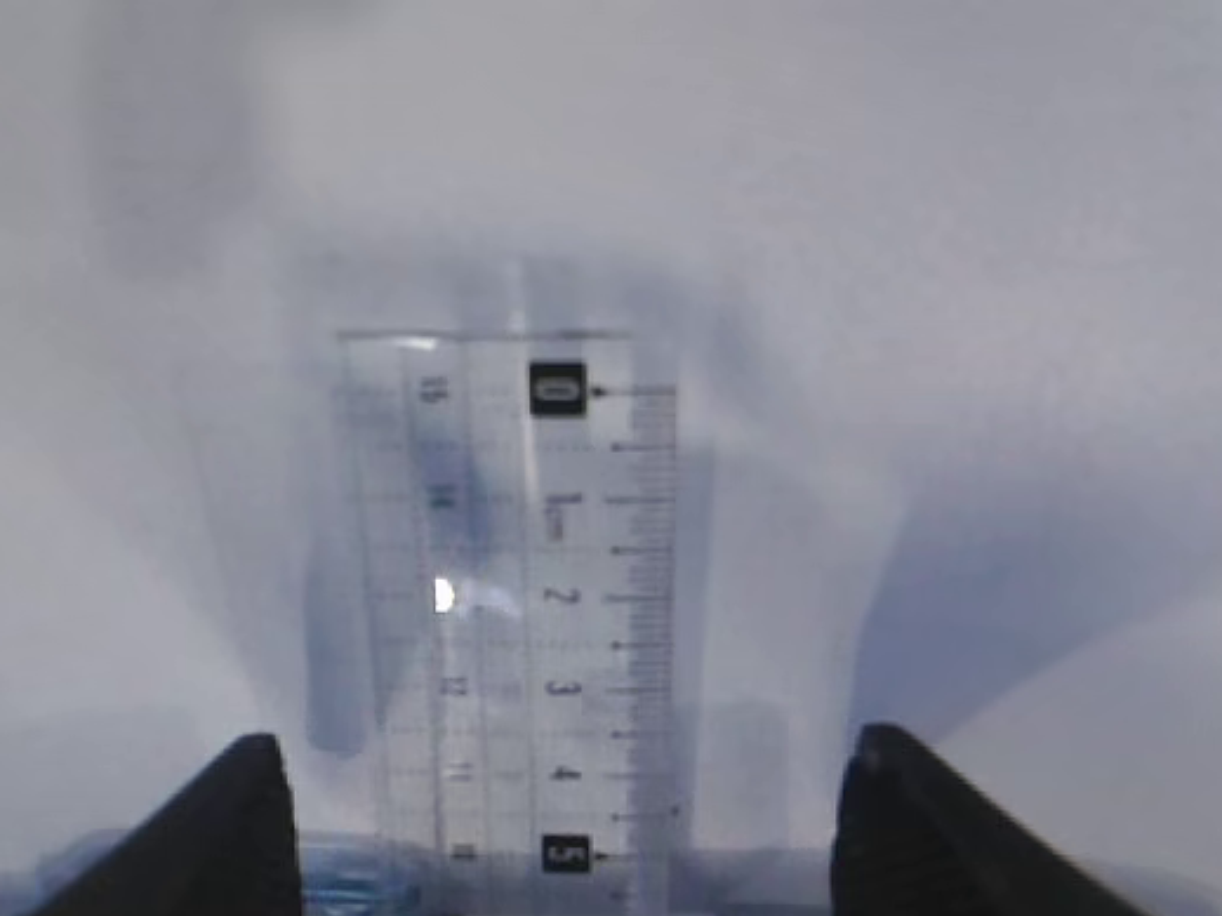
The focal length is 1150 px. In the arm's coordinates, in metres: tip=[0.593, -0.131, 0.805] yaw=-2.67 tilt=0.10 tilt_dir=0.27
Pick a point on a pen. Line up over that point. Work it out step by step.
Pen: at (340, 905)
Going straight down, the gripper lands at: (555, 763)
Gap right in the picture ≈ -0.026 m
Gap up in the picture ≈ -0.022 m
Picture right, in the arm's axes = (cos(yaw), sin(yaw)) = (cos(-2.67), sin(-2.67)) = (-0.891, -0.454)
Picture up, in the arm's axes = (-sin(yaw), cos(yaw)) = (0.454, -0.891)
Move = gap right * picture right + gap up * picture up = -0.026 * (-0.891, -0.454) + (-0.022) * (0.454, -0.891) = (0.013, 0.031) m
Goal = tip + move = (0.593, -0.131) + (0.013, 0.031) = (0.606, -0.100) m
Distance to move = sqrt(0.013^2 + 0.031^2) = 0.034 m
Lined up before the move (within 0.02 m)? 0.034 >= 0.02, so no
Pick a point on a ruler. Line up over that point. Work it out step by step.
Ruler: at (519, 592)
Going straight down, the gripper lands at: (555, 763)
Gap right in the picture ≈ -0.004 m
Gap up in the picture ≈ 0.023 m
Picture right, in the arm's axes = (cos(yaw), sin(yaw)) = (cos(-2.67), sin(-2.67)) = (-0.891, -0.454)
Picture up, in the arm's axes = (-sin(yaw), cos(yaw)) = (0.454, -0.891)
Move = gap right * picture right + gap up * picture up = -0.004 * (-0.891, -0.454) + 0.023 * (0.454, -0.891) = (0.014, -0.019) m
Goal = tip + move = (0.593, -0.131) + (0.014, -0.019) = (0.607, -0.150) m
Distance to move = sqrt(0.014^2 + (-0.019)^2) = 0.024 m
Lined up before the move (within 0.02 m)? 0.024 >= 0.02, so no
